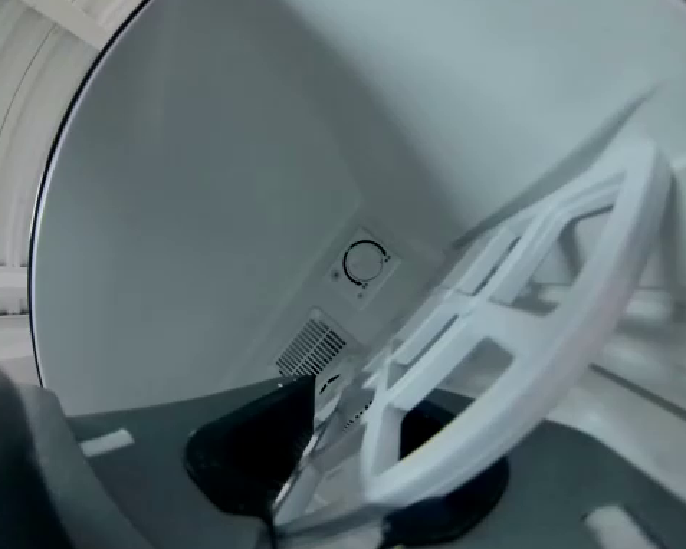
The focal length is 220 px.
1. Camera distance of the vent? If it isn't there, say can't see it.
It's roughly 9.0 inches from the lens.
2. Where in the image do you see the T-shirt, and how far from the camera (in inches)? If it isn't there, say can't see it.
can't see it
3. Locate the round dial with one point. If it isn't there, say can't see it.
364,262
